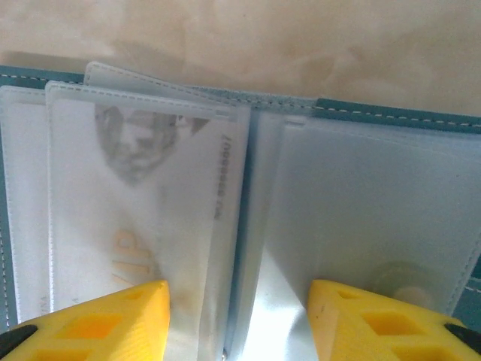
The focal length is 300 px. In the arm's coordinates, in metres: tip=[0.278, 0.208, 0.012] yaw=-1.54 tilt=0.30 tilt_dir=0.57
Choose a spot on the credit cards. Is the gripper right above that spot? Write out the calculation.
Credit cards: at (151, 218)
Going straight down, the gripper lands at: (242, 295)
Error right in the image ~ -0.026 m
Error up in the image ~ 0.027 m
Image right, in the arm's axes = (cos(yaw), sin(yaw)) = (cos(-1.54), sin(-1.54)) = (0.031, -1.000)
Image up, in the arm's axes = (-sin(yaw), cos(yaw)) = (1.000, 0.031)
Move = error right * image right + error up * image up = -0.026 * (0.031, -1.000) + 0.027 * (1.000, 0.031) = (0.026, 0.027) m
New position = tip + move = (0.278, 0.208) + (0.026, 0.027) = (0.304, 0.235) m
Distance to move = sqrt(0.026**2 + 0.027**2) = 0.037 m
Lined up (within 0.02 m)? 0.037 >= 0.02, so no
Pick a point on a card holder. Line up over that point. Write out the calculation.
Card holder: at (391, 113)
Going straight down, the gripper lands at: (242, 295)
Error right in the image ~ 0.039 m
Error up in the image ~ 0.056 m
Image right, in the arm's axes = (cos(yaw), sin(yaw)) = (cos(-1.54), sin(-1.54)) = (0.031, -1.000)
Image up, in the arm's axes = (-sin(yaw), cos(yaw)) = (1.000, 0.031)
Move = error right * image right + error up * image up = 0.039 * (0.031, -1.000) + 0.056 * (1.000, 0.031) = (0.057, -0.037) m
New position = tip + move = (0.278, 0.208) + (0.057, -0.037) = (0.335, 0.171) m
Distance to move = sqrt(0.057**2 + (-0.037)**2) = 0.068 m
Lined up already (within 0.02 m)? 0.068 >= 0.02, so no
